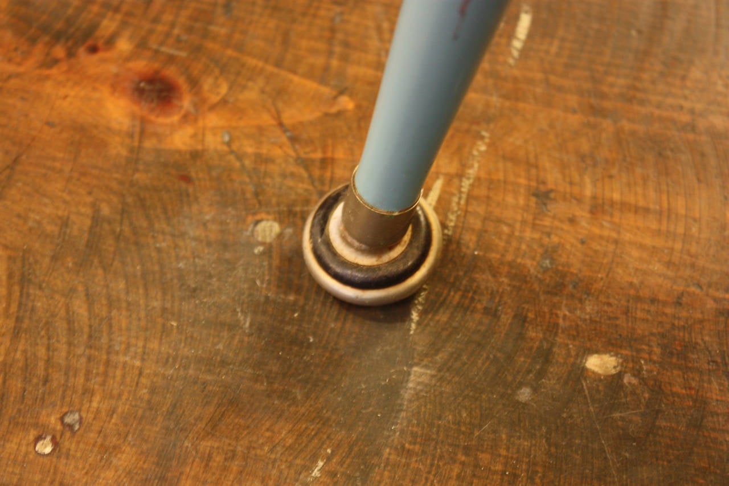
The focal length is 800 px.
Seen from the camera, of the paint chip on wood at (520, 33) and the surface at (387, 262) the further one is the paint chip on wood at (520, 33).
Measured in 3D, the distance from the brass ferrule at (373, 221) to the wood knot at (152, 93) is 0.101 m.
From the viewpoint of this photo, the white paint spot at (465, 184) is 0.284 m away.
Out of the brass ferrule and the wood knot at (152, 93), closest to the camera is the brass ferrule.
